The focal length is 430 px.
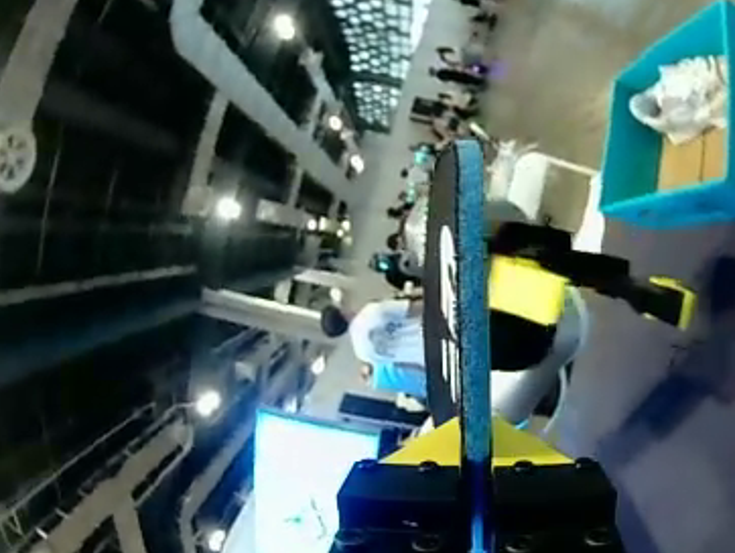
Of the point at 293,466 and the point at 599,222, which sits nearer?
the point at 599,222

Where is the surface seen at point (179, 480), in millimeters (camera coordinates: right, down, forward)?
(-3532, 3497, 6454)

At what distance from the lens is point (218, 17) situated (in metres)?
5.31

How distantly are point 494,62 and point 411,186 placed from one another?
2678 millimetres

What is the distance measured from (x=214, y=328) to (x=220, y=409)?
1.58m

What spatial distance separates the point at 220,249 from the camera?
7.35m

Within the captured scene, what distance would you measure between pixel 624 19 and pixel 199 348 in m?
7.51

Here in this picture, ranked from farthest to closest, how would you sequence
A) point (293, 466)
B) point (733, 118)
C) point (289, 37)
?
point (289, 37), point (293, 466), point (733, 118)

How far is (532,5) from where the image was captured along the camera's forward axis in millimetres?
5030

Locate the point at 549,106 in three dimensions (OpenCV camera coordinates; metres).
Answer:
(1.824, -1.792, 3.911)

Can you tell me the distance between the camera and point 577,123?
308.6 centimetres

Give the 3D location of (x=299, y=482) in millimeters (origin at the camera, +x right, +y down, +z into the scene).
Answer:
(-416, 1082, 2089)

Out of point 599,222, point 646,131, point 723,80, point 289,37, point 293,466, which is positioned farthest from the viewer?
point 289,37

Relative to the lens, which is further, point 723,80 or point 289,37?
point 289,37

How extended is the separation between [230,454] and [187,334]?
2.47m

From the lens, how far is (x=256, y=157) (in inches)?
298.43

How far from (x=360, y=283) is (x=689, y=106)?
747.8 cm

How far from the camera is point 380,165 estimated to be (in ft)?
25.38

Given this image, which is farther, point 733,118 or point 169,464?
point 169,464

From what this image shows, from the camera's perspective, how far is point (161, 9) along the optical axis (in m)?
4.16

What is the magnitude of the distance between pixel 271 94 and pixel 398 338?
602.7 cm

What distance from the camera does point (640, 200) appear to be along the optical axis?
1.828 feet

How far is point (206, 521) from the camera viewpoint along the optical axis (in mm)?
6908
